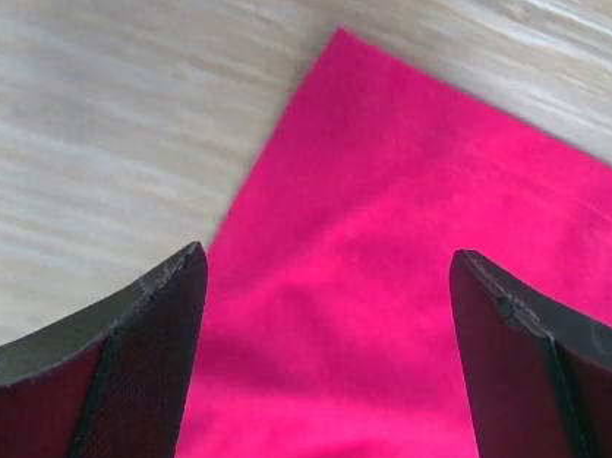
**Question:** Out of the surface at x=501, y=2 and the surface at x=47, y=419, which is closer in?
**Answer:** The surface at x=47, y=419, it seems.

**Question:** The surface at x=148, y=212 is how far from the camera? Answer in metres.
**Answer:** Approximately 0.195 meters.

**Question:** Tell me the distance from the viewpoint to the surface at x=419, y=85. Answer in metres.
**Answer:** 0.177 meters from the camera.

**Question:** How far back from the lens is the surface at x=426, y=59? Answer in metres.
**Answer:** About 0.174 meters.

